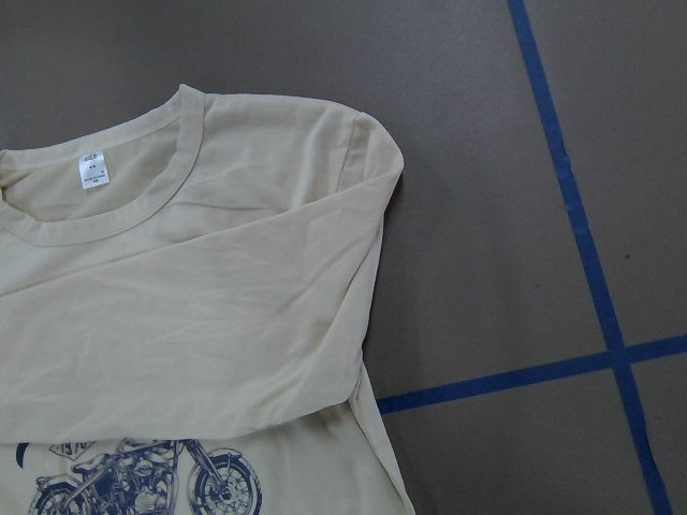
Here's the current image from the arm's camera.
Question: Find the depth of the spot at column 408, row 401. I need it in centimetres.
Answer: 31.2

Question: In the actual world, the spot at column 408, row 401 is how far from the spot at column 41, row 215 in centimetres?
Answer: 30.1

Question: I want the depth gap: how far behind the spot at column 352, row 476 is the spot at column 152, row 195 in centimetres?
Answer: 4.7

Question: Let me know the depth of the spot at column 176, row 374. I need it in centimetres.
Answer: 33.3

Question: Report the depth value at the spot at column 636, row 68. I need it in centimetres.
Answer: 30.9

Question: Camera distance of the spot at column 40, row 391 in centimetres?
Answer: 34.5

